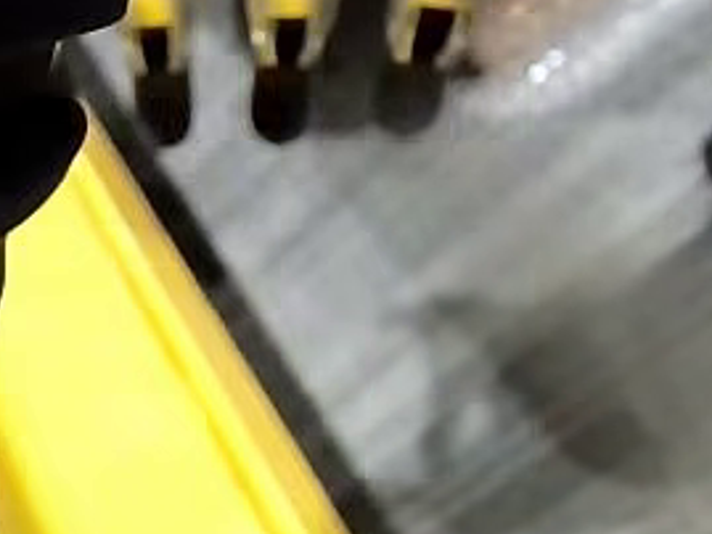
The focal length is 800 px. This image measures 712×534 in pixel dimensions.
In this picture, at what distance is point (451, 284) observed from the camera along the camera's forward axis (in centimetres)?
63.1

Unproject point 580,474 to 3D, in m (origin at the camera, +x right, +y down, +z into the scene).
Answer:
(0.149, 0.142, 0.616)

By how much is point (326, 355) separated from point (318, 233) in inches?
3.81

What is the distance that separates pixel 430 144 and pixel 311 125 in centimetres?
9.2

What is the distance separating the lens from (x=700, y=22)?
0.587 metres

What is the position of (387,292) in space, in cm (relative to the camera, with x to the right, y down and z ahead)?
(2.2, 1.8, 64.0)

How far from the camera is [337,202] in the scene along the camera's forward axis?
64.5 cm

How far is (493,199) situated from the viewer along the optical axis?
624mm

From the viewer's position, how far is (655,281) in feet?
2.001

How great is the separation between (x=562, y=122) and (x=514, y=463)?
0.807 feet

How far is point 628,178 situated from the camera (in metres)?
0.609

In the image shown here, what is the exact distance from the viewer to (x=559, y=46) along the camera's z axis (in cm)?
60.0

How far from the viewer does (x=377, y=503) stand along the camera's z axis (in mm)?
642

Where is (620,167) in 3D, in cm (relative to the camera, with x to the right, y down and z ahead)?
(17.8, -7.1, 60.9)

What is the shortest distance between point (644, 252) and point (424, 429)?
197 mm

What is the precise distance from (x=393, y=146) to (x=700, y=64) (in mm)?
205

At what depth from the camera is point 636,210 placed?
1.998 feet

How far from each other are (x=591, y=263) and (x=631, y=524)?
17.9 cm
